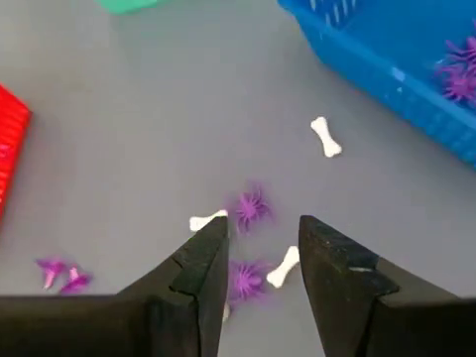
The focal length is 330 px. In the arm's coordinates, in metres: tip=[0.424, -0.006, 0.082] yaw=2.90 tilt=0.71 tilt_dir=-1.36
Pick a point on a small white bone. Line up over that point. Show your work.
Small white bone: at (331, 147)
Where the gripper would land: (307, 246)
Offset right in the picture ≈ 0.018 m
Offset up in the picture ≈ 0.056 m
Picture right, in the arm's axes = (cos(yaw), sin(yaw)) = (cos(2.90), sin(2.90)) = (-0.971, 0.239)
Picture up, in the arm's axes = (-sin(yaw), cos(yaw)) = (-0.239, -0.971)
Move = offset right × picture right + offset up × picture up = 0.018 × (-0.971, 0.239) + 0.056 × (-0.239, -0.971) = (-0.031, -0.050) m
New position = tip + move = (0.424, -0.006) + (-0.031, -0.050) = (0.393, -0.056) m
Length of the move = √((-0.031)² + (-0.050)²) = 0.059 m
Lined up before moving (within 0.02 m)? 0.059 ≥ 0.02, so no
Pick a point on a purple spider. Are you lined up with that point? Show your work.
Purple spider: at (252, 209)
Where the gripper would land: (307, 246)
Offset right in the picture ≈ -0.031 m
Offset up in the picture ≈ 0.021 m
Picture right, in the arm's axes = (cos(yaw), sin(yaw)) = (cos(2.90), sin(2.90)) = (-0.971, 0.239)
Picture up, in the arm's axes = (-sin(yaw), cos(yaw)) = (-0.239, -0.971)
Move = offset right × picture right + offset up × picture up = -0.031 × (-0.971, 0.239) + 0.021 × (-0.239, -0.971) = (0.025, -0.028) m
New position = tip + move = (0.424, -0.006) + (0.025, -0.028) = (0.449, -0.034) m
Length of the move = √(0.025² + (-0.028)²) = 0.038 m
Lined up (within 0.02 m)? 0.038 ≥ 0.02, so no
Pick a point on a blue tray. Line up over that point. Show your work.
Blue tray: at (378, 39)
Where the gripper would land: (307, 246)
Offset right in the picture ≈ 0.050 m
Offset up in the picture ≈ 0.123 m
Picture right, in the arm's axes = (cos(yaw), sin(yaw)) = (cos(2.90), sin(2.90)) = (-0.971, 0.239)
Picture up, in the arm's axes = (-sin(yaw), cos(yaw)) = (-0.239, -0.971)
Move = offset right × picture right + offset up × picture up = 0.050 × (-0.971, 0.239) + 0.123 × (-0.239, -0.971) = (-0.078, -0.107) m
New position = tip + move = (0.424, -0.006) + (-0.078, -0.107) = (0.346, -0.113) m
Length of the move = √((-0.078)² + (-0.107)²) = 0.132 m
Lined up before moving (within 0.02 m)? 0.132 ≥ 0.02, so no
